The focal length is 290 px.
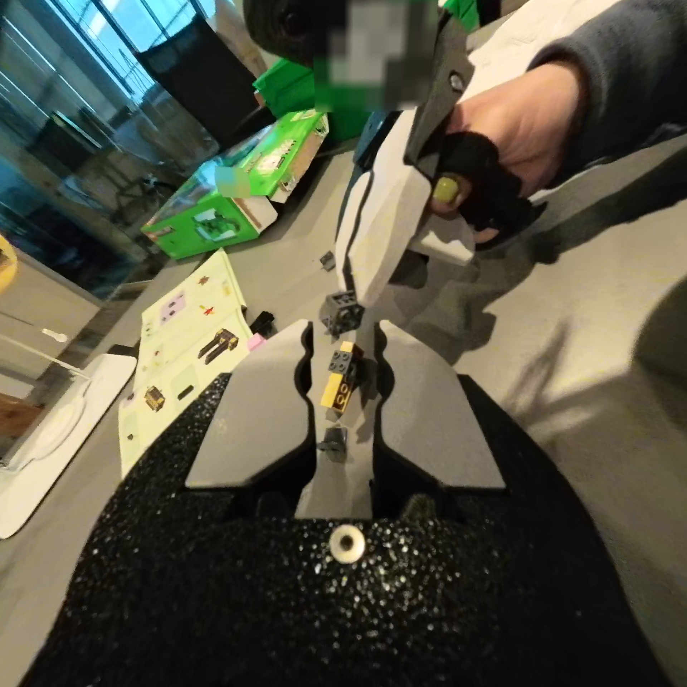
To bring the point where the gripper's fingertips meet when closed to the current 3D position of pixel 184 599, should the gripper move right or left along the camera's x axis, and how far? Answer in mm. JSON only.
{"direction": "left", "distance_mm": 24}

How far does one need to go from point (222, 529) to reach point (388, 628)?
3.1cm

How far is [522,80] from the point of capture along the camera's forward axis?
143 millimetres

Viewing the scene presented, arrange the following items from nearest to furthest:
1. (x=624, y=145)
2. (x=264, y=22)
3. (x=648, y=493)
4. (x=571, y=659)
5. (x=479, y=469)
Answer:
(x=571, y=659) → (x=479, y=469) → (x=648, y=493) → (x=264, y=22) → (x=624, y=145)

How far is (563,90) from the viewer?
141mm

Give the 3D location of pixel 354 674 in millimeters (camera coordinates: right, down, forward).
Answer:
(1, 43, 37)

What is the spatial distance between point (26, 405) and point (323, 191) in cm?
250.3

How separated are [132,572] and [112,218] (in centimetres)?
446.9

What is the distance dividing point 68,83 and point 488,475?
589.0 cm

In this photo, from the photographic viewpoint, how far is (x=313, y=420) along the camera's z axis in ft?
0.255

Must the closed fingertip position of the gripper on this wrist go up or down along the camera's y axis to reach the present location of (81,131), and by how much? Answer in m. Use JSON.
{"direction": "up", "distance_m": 2.615}

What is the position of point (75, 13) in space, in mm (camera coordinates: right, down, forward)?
(-3111, -3839, 3349)

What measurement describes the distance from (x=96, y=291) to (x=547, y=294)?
4.477 metres

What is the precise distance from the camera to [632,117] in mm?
149

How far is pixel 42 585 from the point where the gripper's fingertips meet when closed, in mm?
351

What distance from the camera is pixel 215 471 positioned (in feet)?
0.214

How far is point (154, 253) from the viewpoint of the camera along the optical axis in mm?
3214

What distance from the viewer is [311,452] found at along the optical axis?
7.5 centimetres

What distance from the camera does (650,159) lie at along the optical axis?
7.89 inches

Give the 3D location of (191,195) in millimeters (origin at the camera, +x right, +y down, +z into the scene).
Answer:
(-247, -241, 469)

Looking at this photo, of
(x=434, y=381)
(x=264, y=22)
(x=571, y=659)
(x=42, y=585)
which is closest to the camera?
(x=571, y=659)

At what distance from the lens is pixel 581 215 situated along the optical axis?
201 millimetres

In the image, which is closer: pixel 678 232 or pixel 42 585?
pixel 678 232

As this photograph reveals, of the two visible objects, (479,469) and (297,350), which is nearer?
(479,469)

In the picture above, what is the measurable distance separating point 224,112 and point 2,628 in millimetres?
1474

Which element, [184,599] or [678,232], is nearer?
[184,599]

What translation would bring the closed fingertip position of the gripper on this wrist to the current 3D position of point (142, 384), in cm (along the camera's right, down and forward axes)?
(-23.1, 5.6, 18.7)
